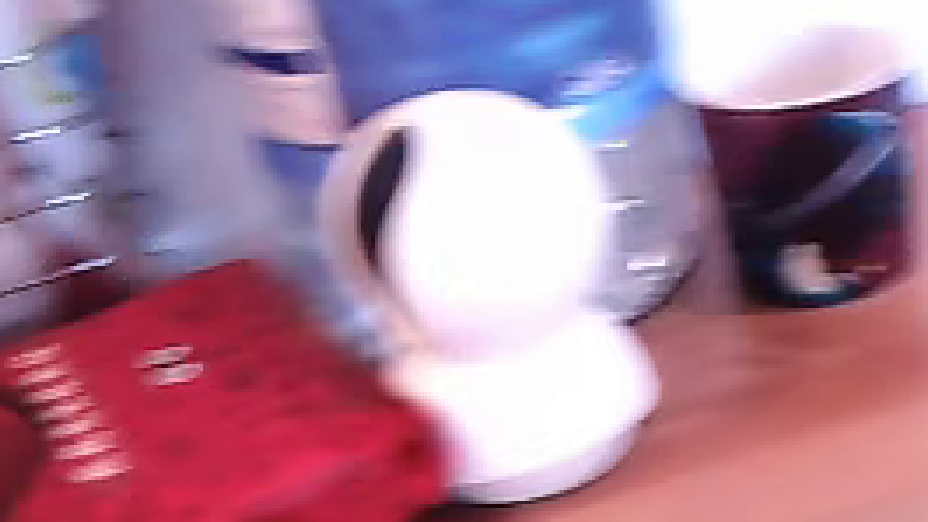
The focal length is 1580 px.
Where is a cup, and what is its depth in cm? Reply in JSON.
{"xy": [803, 120], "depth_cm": 52.4}
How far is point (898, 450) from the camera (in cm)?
47.9
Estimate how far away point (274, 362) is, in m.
0.480
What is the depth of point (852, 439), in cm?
48.9
